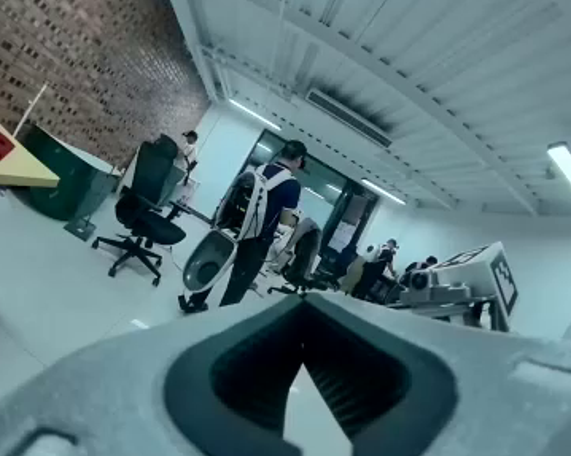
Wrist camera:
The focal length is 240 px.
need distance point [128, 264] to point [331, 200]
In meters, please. approximately 3.900m
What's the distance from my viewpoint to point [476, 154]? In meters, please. approximately 2.299m
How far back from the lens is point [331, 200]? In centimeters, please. approximately 495.5cm
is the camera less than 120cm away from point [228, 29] no
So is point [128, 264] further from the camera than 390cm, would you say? no
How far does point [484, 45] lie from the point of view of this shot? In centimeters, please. approximately 117.1cm
